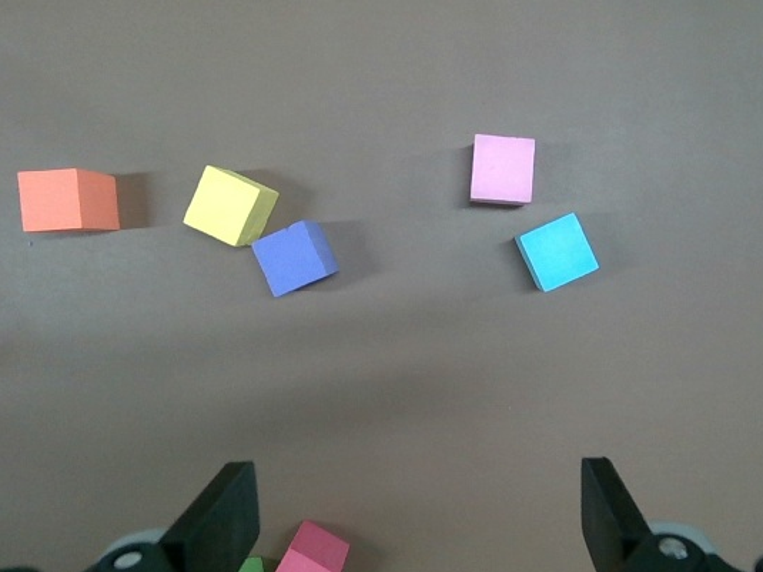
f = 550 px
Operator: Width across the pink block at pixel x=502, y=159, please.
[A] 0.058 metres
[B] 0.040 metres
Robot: [A] 0.058 metres
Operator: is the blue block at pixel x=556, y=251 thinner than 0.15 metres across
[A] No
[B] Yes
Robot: [B] Yes
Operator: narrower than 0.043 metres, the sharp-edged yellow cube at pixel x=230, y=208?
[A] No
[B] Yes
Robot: [A] No
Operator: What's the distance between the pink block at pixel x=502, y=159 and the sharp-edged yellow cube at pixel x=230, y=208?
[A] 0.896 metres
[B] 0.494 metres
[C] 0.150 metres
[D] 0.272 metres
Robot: [D] 0.272 metres
